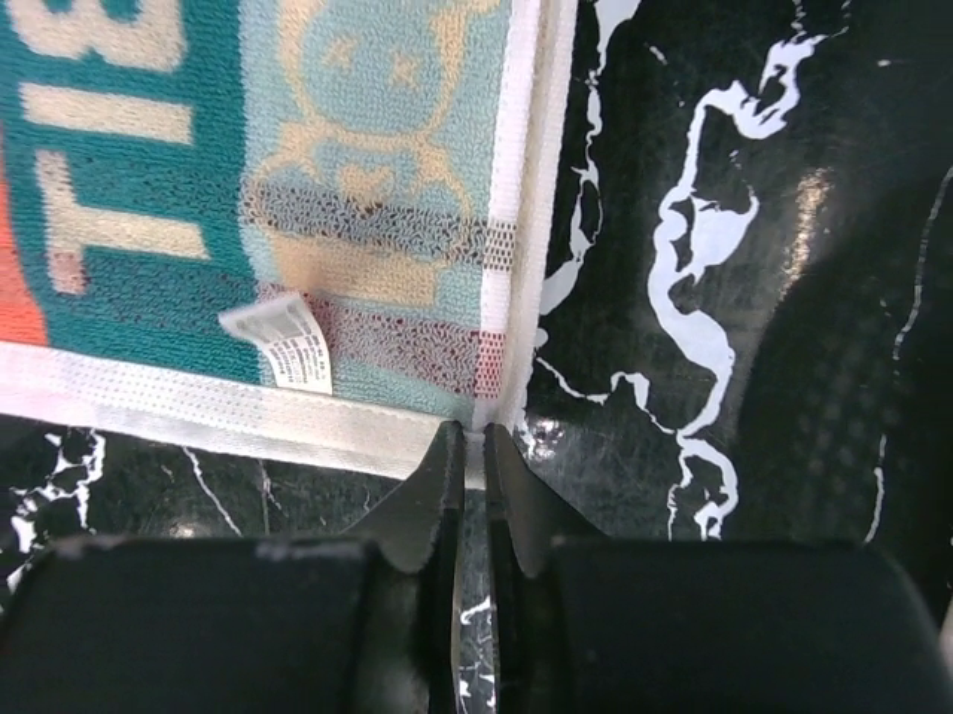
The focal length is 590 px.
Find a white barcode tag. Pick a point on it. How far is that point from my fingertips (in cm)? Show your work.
Where the fingertips would meet: at (475, 439), depth ~ 14.9 cm
White barcode tag: at (279, 326), depth ~ 15.5 cm
Forward = object depth - fingertip depth = 15.5 - 14.9 = 0.6 cm
Right of the fingertips ~ -5.2 cm
Down from the fingertips ~ -2.9 cm
Total distance = sqrt(forward**2 + right**2 + down**2) = sqrt(0.6**2 + (-5.2)**2 + (-2.9)**2) = 6.0 cm
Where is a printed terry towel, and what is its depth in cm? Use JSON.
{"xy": [213, 156], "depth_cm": 14.0}
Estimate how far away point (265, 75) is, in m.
0.13
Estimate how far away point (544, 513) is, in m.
0.09
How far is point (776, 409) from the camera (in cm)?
15.7
